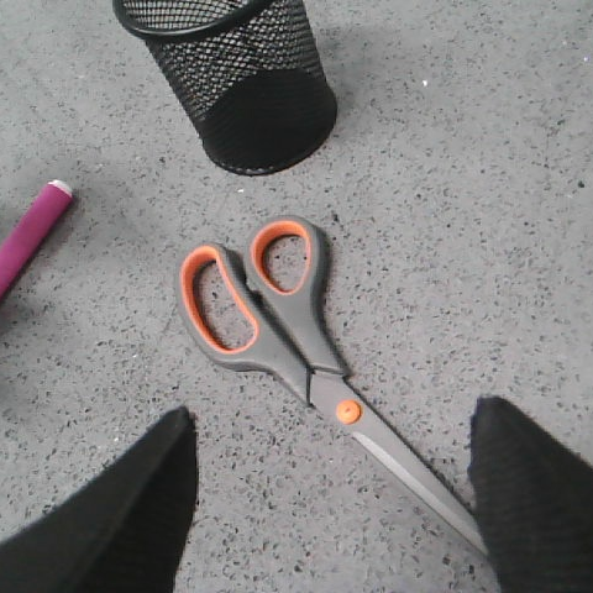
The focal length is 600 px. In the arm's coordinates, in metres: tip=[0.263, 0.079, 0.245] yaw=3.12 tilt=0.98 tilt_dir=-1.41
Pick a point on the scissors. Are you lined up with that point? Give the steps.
Scissors: pixel (290, 346)
Where the gripper would land if it went straight down: (435, 564)
Gap right in the image ≈ -0.052 m
Gap up in the image ≈ 0.091 m
Image right, in the arm's axes = (cos(yaw), sin(yaw)) = (cos(3.12), sin(3.12)) = (-1.000, 0.022)
Image up, in the arm's axes = (-sin(yaw), cos(yaw)) = (-0.022, -1.000)
Move = gap right × image right + gap up × image up = -0.052 × (-1.000, 0.022) + 0.091 × (-0.022, -1.000) = (0.050, -0.092) m
Goal = tip + move = (0.263, 0.079) + (0.050, -0.092) = (0.313, -0.013) m
Distance to move = √(0.050² + (-0.092)²) = 0.105 m
Lined up (within 0.02 m)? 0.105 ≥ 0.02, so no
